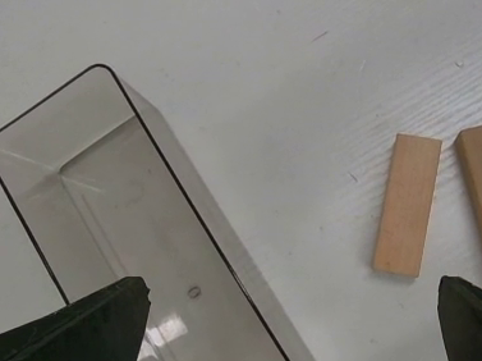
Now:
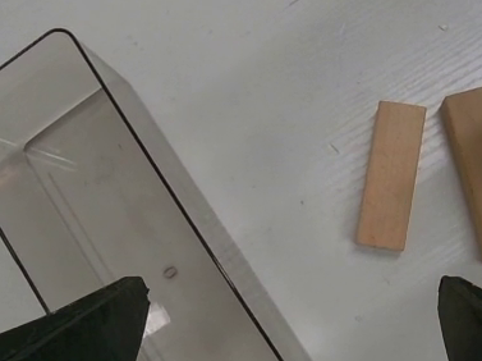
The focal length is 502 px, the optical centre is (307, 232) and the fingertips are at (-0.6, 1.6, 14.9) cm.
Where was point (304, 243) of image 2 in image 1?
[323, 267]
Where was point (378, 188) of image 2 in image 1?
[394, 216]
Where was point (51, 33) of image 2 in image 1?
[92, 68]
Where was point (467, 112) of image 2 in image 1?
[481, 145]
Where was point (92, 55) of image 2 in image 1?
[128, 87]
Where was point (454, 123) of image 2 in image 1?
[468, 156]
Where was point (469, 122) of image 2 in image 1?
out of view
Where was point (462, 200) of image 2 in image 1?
[475, 230]
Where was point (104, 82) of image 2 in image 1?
[137, 111]
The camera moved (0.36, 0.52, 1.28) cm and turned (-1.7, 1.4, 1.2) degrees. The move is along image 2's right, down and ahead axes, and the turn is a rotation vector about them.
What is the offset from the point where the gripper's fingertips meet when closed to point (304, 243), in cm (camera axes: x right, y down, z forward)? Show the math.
In image 1: (323, 267)
Lens distortion: small
Without the rotation = (323, 267) rotated by (1.7, -1.4, -1.2) degrees = (311, 252)
Shift in y = 252 - 243 = 9 px, too small to triangulate
Estimated depth ≈ 27.0 cm
Right of the camera = (x - centre x) × depth / focal length = (304 - 307) × 27.0 / 502 = -0.2 cm
Down from the camera = (y - centre y) × depth / focal length = (243 - 232) × 27.0 / 502 = 0.6 cm
Offset = (right, down, depth) - fingertips = (-0.2, 0.6, 27.0) - (-0.6, 1.6, 14.9) = (0.4, -1.0, 12.1) cm
Would the fingertips close on that exact spot? no
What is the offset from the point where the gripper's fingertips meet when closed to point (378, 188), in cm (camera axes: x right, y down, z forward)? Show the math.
In image 1: (394, 216)
Lens distortion: small, but the parallax is too slight for a reliable depth
Estimated depth ≈ 25.4 cm
Right of the camera = (x - centre x) × depth / focal length = (378 - 307) × 25.4 / 502 = 3.6 cm
Down from the camera = (y - centre y) × depth / focal length = (188 - 232) × 25.4 / 502 = -2.2 cm
Offset = (right, down, depth) - fingertips = (3.6, -2.2, 25.4) - (-0.6, 1.6, 14.9) = (4.2, -3.8, 10.5) cm
Would the fingertips close on that exact spot? no
